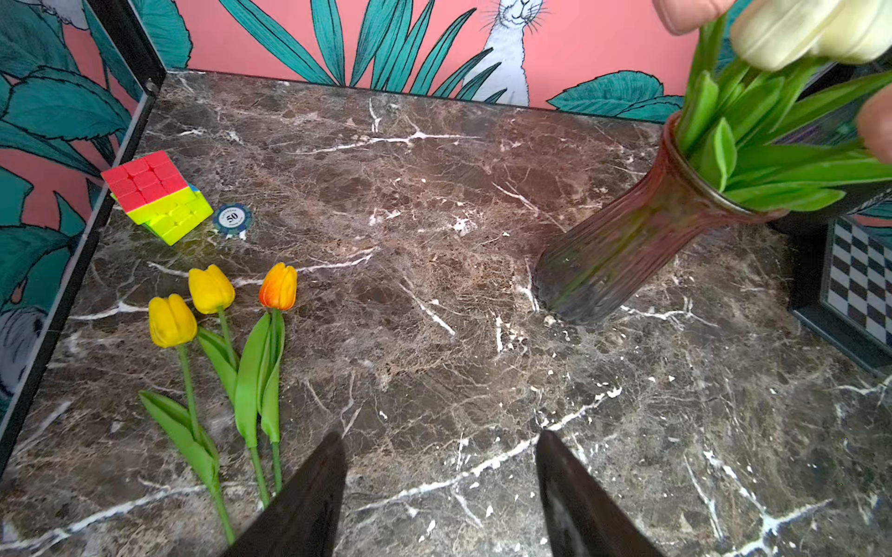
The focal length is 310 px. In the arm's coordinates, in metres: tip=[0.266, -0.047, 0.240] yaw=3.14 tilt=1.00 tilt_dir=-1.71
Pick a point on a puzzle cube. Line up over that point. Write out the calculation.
Puzzle cube: pixel (154, 192)
Going straight down, the gripper lands at: (387, 457)
Gap right in the picture ≈ -0.240 m
Gap up in the picture ≈ 0.207 m
Picture right, in the arm's axes = (cos(yaw), sin(yaw)) = (cos(3.14), sin(3.14)) = (-1.000, 0.002)
Picture up, in the arm's axes = (-sin(yaw), cos(yaw)) = (-0.002, -1.000)
Move = gap right · picture right + gap up · picture up = -0.240 · (-1.000, 0.002) + 0.207 · (-0.002, -1.000) = (0.240, -0.207) m
Target = tip + move = (0.266, -0.047) + (0.240, -0.207) = (0.506, -0.254) m
Length of the move = √(0.240² + (-0.207)²) = 0.317 m
Lined up to begin with (within 0.02 m)? 0.317 ≥ 0.02, so no
